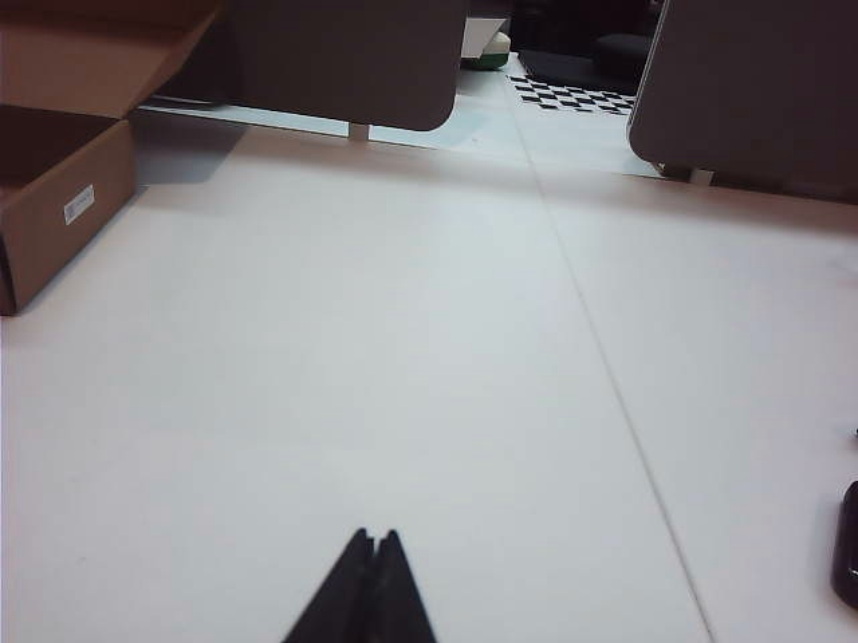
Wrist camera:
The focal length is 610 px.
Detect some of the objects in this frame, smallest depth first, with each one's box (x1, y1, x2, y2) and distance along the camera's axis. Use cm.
brown cardboard box: [0, 0, 219, 315], 52.5 cm
dark gray divider panel: [160, 0, 468, 130], 63.8 cm
dark gray divider panel: [629, 0, 858, 186], 65.4 cm
black and white checkerboard: [508, 76, 634, 115], 101.3 cm
green and white object: [467, 32, 511, 70], 109.2 cm

